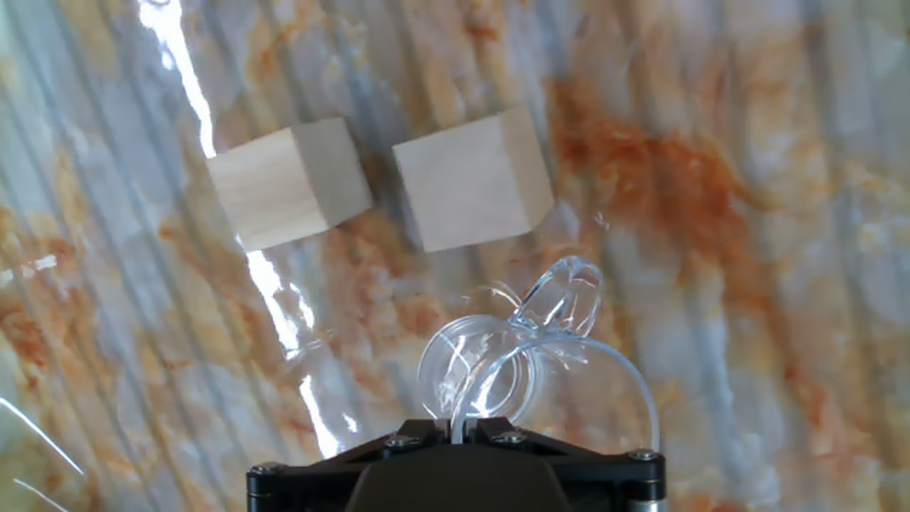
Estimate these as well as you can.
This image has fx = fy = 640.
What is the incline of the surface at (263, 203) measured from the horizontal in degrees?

About 1°.

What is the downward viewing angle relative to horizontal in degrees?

About 64°.

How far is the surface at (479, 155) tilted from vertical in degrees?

About 89°.

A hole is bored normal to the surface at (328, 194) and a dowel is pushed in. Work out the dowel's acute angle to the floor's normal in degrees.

About 90°.

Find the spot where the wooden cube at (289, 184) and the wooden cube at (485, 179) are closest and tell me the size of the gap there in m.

About 0.051m.

